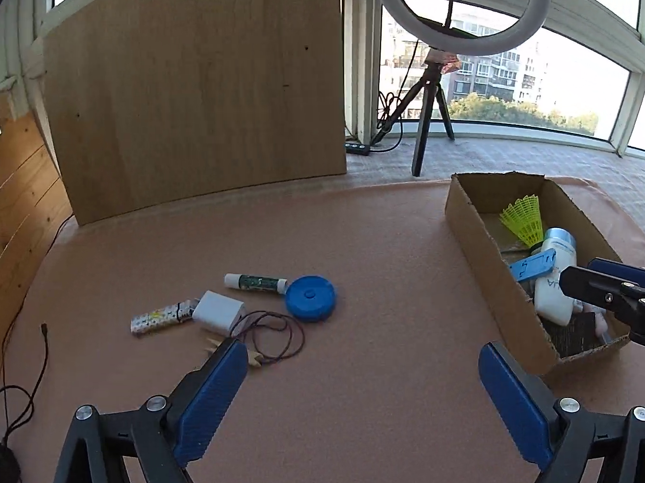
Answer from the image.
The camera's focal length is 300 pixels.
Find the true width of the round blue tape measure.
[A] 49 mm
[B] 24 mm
A
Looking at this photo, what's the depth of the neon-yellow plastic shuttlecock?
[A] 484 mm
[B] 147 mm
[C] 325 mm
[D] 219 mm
C
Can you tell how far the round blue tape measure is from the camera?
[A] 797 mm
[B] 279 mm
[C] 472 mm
B
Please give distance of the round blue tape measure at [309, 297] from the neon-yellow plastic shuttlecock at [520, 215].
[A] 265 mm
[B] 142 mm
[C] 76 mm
A
